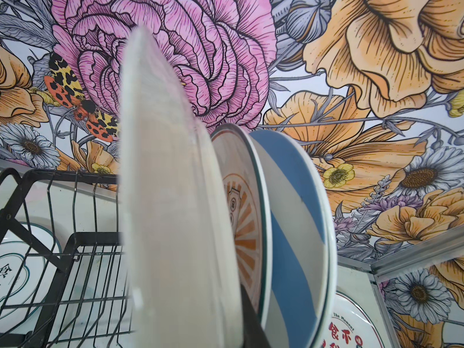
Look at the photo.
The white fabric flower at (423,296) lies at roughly 50.2 centimeters from the camera.
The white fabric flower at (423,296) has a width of 11.1 centimeters.
